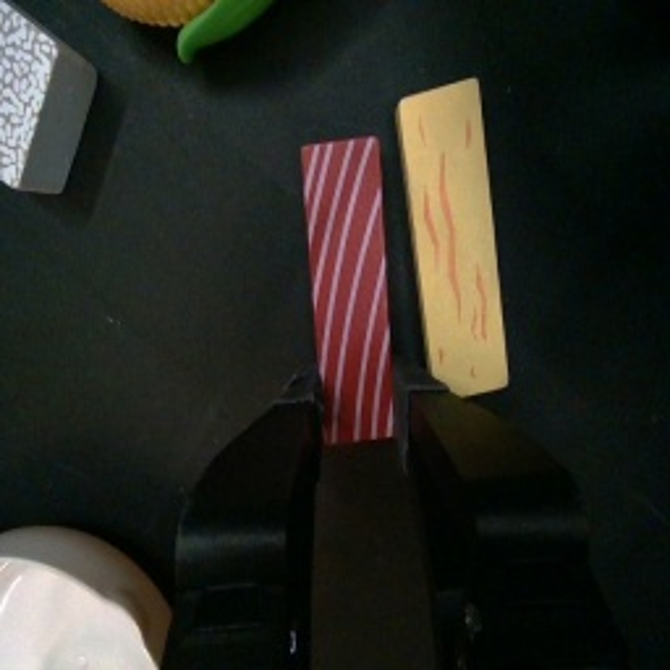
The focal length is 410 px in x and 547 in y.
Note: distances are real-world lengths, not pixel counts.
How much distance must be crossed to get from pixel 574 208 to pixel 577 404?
0.162 feet

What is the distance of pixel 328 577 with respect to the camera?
0.503 feet

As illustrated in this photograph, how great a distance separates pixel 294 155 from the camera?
13.3 cm

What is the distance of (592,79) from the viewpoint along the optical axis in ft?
0.416

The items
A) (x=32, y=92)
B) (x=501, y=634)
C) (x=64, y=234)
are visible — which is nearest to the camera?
(x=501, y=634)

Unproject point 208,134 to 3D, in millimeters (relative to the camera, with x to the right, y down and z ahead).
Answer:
(-42, -49, 134)

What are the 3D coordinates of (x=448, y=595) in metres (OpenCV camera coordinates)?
(0.028, 0.049, 0.101)

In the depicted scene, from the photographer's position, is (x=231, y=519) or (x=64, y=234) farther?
(x=64, y=234)

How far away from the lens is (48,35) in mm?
116

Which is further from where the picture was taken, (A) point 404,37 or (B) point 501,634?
(A) point 404,37

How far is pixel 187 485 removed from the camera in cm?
15.2

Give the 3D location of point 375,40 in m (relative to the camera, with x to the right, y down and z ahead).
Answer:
(0.012, -0.069, 0.128)

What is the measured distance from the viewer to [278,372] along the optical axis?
14.3cm

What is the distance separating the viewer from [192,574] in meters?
0.070

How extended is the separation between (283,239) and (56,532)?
114 mm

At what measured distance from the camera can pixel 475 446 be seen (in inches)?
3.41

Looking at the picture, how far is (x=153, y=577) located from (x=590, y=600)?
0.490 feet

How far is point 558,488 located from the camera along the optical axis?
2.90 inches

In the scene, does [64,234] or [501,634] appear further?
[64,234]

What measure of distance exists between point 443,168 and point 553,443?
0.081 metres

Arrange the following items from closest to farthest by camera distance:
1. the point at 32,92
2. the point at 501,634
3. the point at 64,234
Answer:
the point at 501,634, the point at 32,92, the point at 64,234

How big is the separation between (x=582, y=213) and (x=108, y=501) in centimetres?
18.3

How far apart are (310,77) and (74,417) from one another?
0.123 metres
